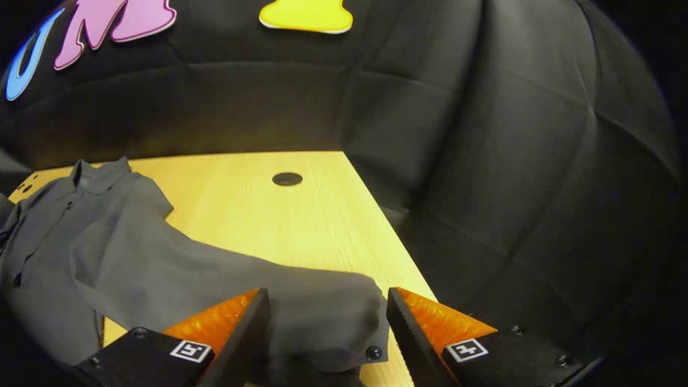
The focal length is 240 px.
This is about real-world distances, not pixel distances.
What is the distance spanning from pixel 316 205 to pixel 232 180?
0.532ft

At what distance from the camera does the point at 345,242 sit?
10.72 inches

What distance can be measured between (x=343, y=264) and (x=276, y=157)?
1.073 feet

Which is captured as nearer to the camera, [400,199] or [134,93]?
[134,93]

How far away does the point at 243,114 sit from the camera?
0.418 m

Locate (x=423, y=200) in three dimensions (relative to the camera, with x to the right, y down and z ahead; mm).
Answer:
(185, 20, 531)

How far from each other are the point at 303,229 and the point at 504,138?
38.7 cm

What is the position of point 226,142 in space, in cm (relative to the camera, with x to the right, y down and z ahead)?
(-24.6, -12.4, 45.3)

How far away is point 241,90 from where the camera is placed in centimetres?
38.0

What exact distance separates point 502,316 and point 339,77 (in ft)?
2.121

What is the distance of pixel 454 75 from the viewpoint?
413mm

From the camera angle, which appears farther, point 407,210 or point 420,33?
point 407,210

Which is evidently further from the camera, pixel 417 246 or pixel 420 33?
pixel 417 246

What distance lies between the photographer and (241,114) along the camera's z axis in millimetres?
415

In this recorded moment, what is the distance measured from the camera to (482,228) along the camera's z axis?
0.406 m

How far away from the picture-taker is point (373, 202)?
14.09 inches

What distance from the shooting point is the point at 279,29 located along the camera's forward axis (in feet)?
1.012

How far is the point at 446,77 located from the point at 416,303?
0.495 m

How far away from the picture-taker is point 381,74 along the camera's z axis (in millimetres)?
426

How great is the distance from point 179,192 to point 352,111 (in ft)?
1.245

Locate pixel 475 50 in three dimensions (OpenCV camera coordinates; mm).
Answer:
(289, -338, 362)
